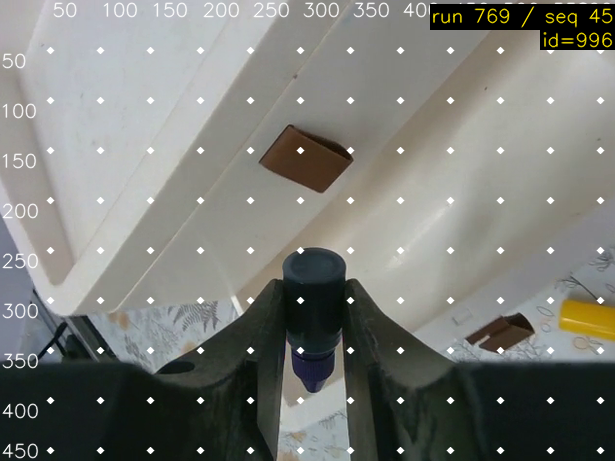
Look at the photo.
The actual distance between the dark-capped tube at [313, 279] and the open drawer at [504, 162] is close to 6.3 inches.
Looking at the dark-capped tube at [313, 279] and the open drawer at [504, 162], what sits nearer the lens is the dark-capped tube.
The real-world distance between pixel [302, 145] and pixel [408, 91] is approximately 2.0 inches.
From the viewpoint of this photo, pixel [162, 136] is 5.8 inches away.
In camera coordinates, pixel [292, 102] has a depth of 5.8 inches.
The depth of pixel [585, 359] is 10.7 inches.
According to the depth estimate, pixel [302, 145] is 6.4 inches from the camera.
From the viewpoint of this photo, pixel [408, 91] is 6.8 inches away.
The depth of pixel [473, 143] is 9.6 inches.
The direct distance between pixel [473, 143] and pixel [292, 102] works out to 5.5 inches.
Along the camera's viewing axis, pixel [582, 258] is 6.0 inches out.
